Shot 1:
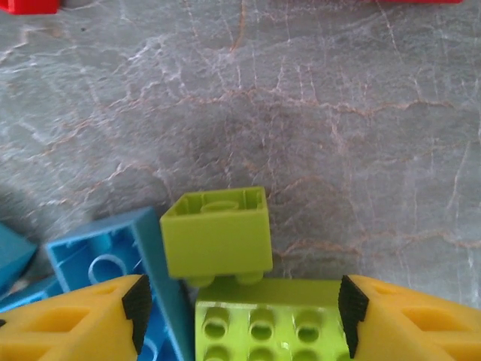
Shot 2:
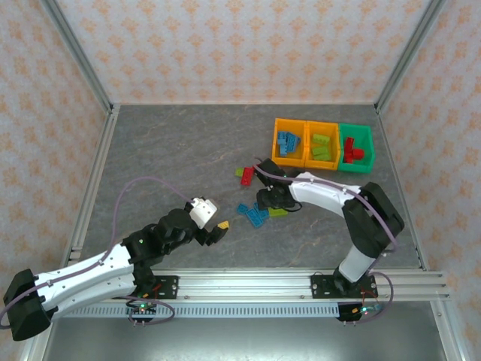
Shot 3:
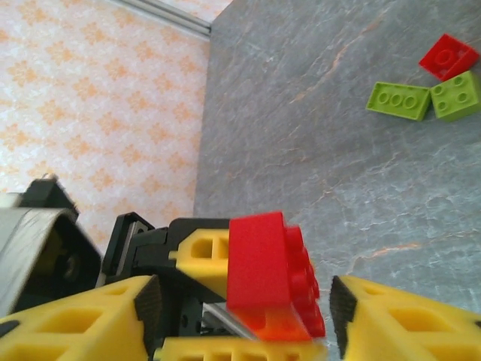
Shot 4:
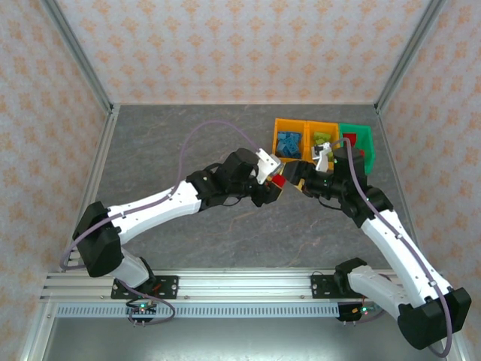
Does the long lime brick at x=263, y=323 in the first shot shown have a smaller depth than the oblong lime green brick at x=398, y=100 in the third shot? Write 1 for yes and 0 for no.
1
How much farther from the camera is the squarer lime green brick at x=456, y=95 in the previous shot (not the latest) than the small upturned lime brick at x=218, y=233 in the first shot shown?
0.166 m
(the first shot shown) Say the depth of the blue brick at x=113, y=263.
Around 0.103 m
